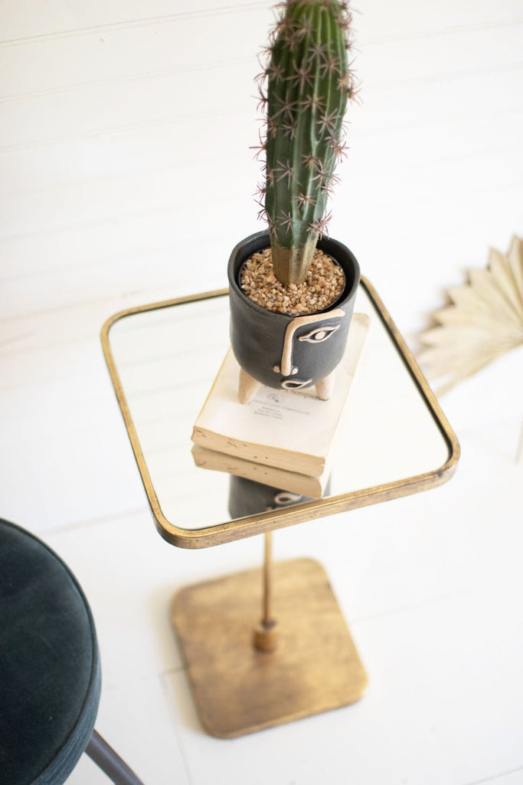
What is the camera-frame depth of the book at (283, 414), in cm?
84.0
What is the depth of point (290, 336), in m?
0.755
